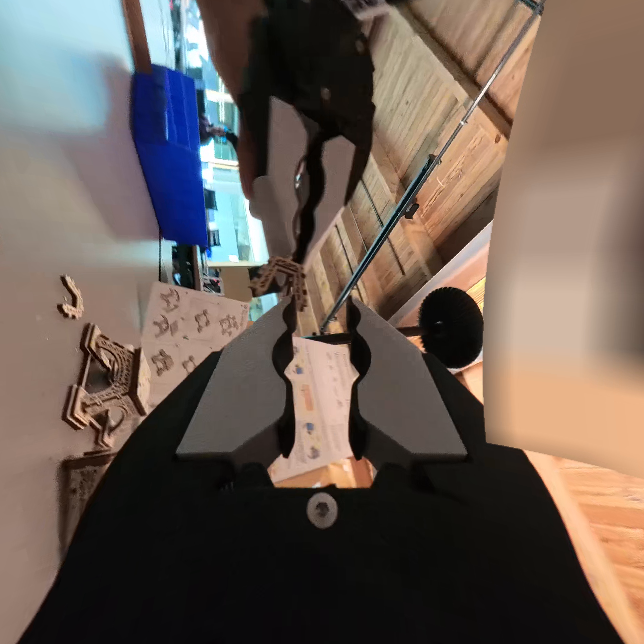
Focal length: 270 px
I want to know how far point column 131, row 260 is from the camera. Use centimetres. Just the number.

38.4

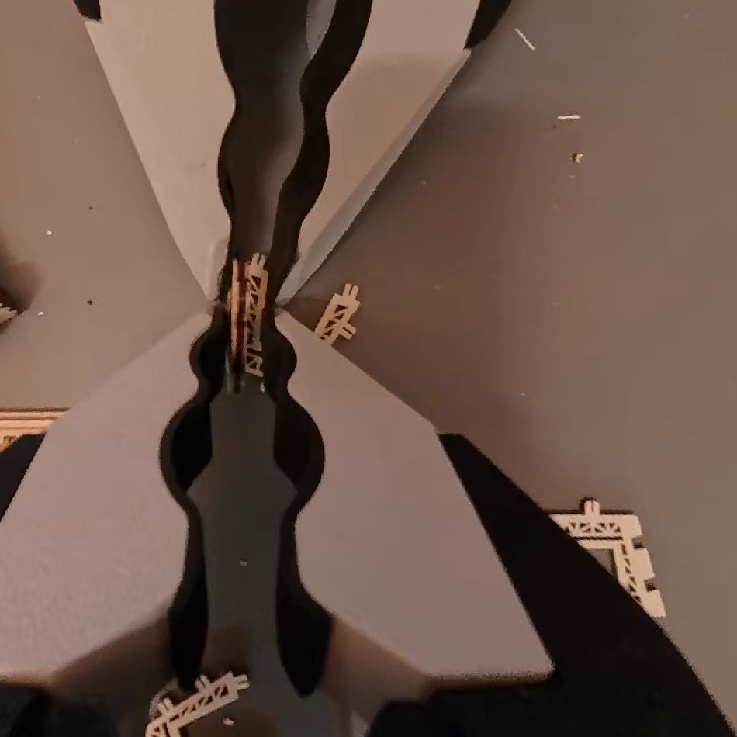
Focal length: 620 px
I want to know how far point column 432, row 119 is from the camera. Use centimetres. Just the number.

16.0

